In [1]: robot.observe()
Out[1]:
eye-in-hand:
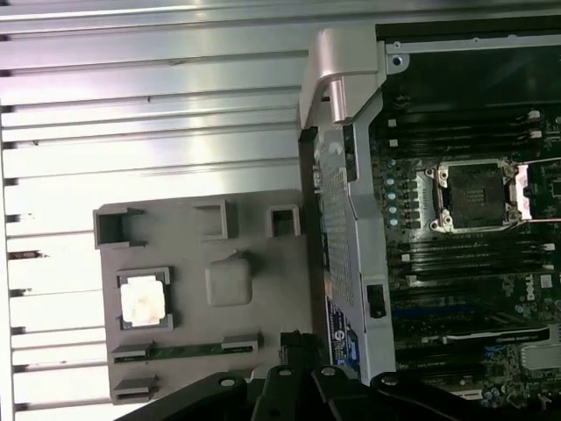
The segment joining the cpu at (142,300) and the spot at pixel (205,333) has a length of 0.072 m.
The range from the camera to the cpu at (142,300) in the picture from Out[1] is 0.345 m.
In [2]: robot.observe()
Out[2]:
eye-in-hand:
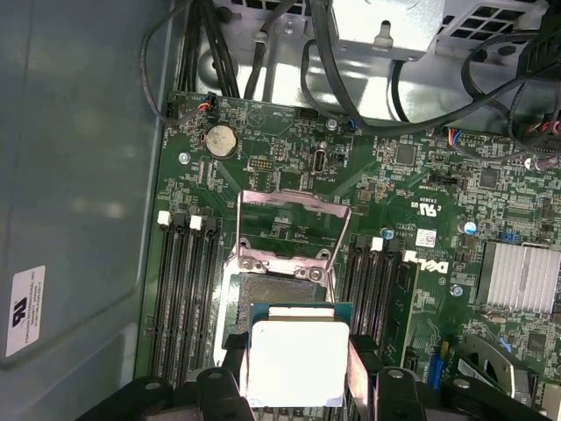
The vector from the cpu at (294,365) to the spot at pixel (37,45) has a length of 0.152 m.
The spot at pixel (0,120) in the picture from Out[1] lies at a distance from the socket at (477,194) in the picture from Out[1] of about 0.516 m.
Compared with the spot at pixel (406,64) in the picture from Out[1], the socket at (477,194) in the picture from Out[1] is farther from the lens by 0.146 m.
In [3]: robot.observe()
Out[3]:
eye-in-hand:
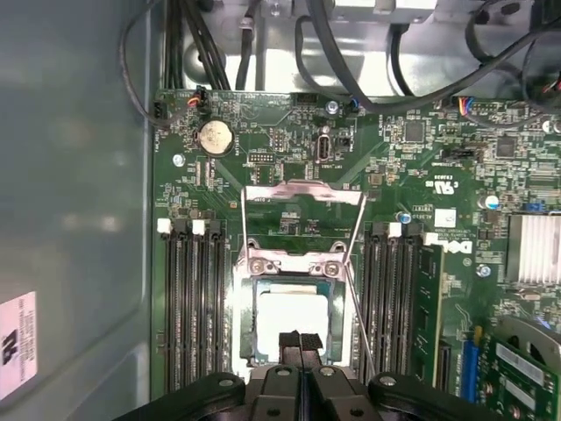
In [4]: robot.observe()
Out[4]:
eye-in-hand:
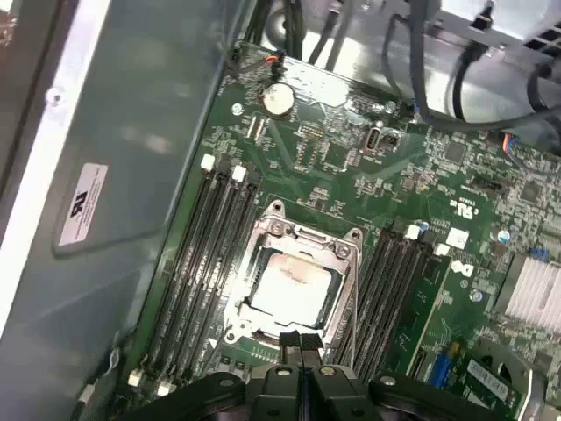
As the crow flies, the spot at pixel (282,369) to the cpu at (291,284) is 0.114 m.
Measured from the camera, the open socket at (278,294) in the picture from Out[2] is 0.235 m away.
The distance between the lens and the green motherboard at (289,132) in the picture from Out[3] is 0.220 m.
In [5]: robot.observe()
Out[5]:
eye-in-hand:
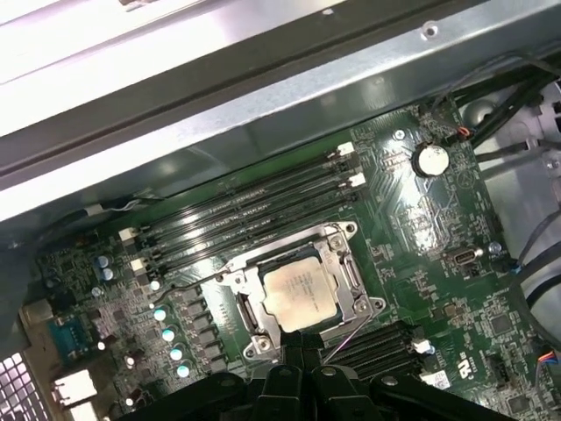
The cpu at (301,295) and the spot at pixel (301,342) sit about 0.089 m from each other.
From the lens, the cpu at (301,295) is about 0.232 m away.
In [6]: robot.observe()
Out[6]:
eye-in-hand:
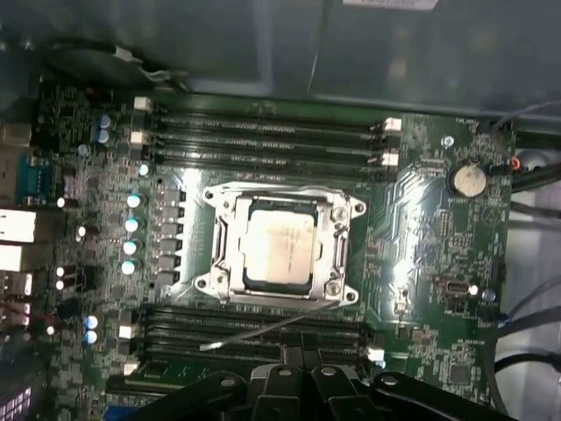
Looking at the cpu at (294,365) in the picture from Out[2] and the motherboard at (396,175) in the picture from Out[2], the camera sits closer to the cpu.
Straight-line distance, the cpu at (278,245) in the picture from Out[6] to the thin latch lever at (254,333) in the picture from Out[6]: 0.060 m.
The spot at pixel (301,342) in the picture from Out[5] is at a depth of 0.143 m.
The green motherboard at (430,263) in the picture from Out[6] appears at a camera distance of 0.223 m.
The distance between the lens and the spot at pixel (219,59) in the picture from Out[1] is 0.378 m.
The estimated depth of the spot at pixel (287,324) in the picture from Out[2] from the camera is 0.143 m.
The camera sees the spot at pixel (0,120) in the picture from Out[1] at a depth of 0.370 m.
